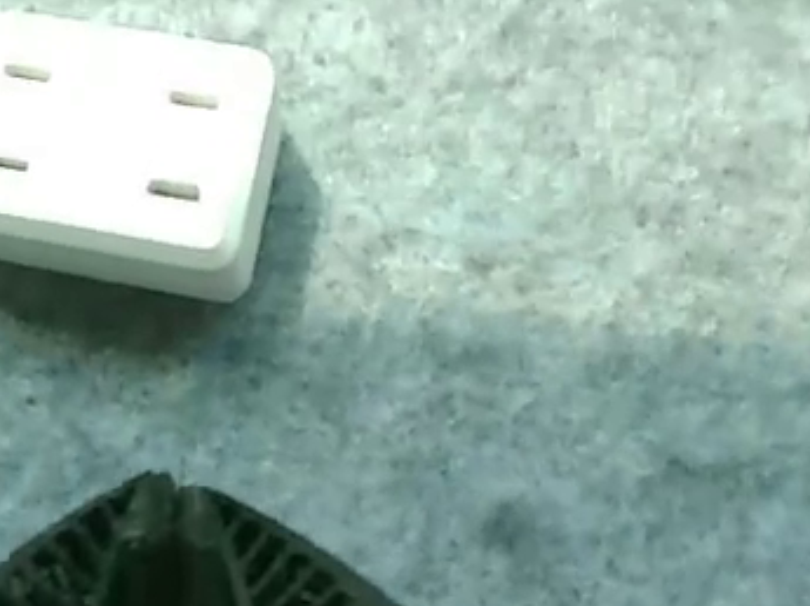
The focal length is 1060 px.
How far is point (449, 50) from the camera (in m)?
0.15
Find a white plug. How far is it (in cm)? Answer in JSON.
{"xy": [102, 151], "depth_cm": 13.2}
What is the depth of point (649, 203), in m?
0.15
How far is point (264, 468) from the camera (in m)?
0.14
